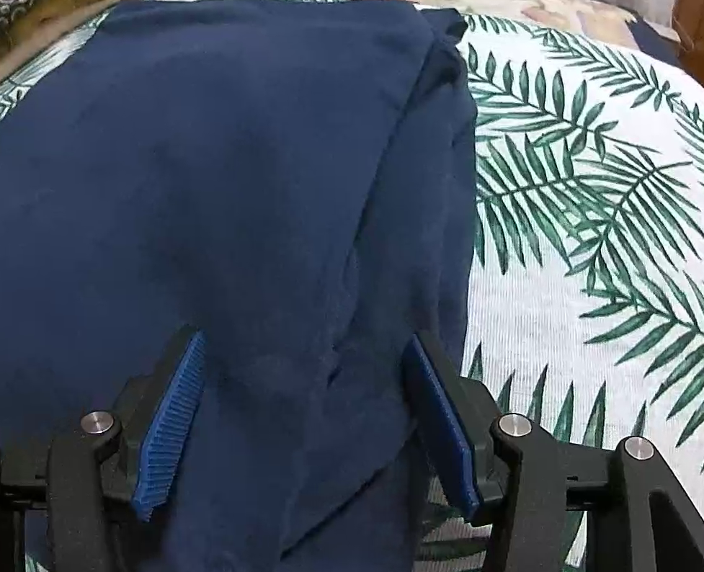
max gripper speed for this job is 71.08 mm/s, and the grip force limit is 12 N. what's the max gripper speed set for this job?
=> 71.08 mm/s
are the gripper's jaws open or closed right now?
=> they're open
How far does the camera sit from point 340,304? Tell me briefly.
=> 13 cm from the camera.
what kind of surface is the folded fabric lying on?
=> a white cover with green leaf prints
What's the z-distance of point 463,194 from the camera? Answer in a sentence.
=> I'd estimate 17 cm.
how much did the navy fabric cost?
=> can't tell from a photo
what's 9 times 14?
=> 126
